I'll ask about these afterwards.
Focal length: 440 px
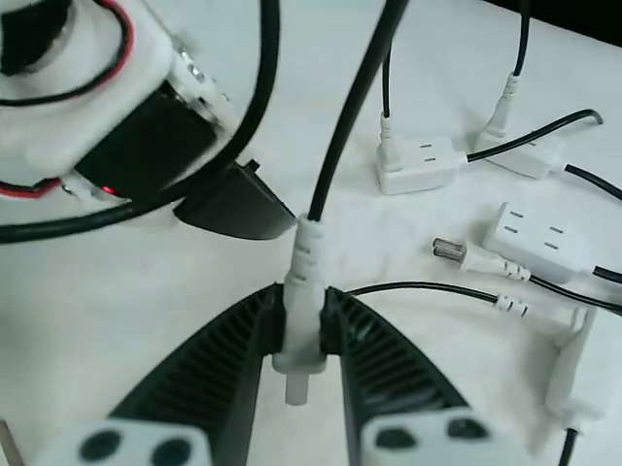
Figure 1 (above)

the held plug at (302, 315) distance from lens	124 millimeters
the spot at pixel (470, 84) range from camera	361 millimeters
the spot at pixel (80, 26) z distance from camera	123 millimeters
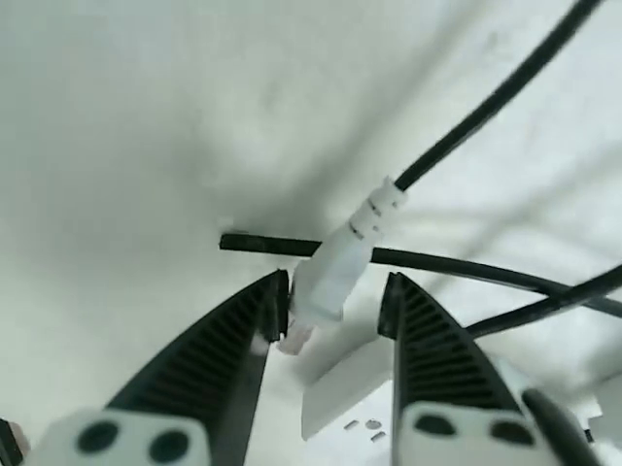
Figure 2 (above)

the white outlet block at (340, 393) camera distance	165 millimeters
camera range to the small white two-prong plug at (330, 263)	117 millimeters
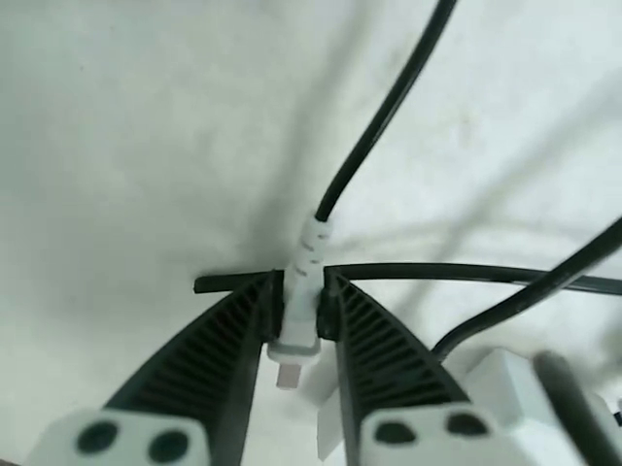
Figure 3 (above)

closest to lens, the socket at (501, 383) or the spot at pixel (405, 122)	the spot at pixel (405, 122)
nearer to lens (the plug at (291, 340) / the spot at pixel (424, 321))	the plug at (291, 340)
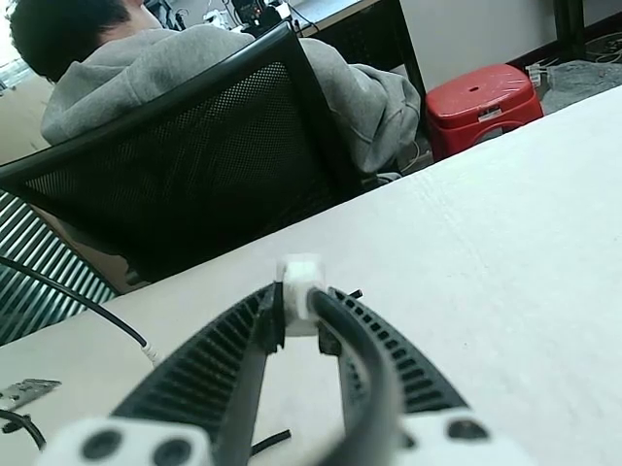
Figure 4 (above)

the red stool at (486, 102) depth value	875 millimeters
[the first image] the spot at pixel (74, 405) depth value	229 millimeters
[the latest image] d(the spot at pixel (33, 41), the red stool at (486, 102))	773 millimeters
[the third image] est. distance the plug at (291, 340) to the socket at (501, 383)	75 millimeters
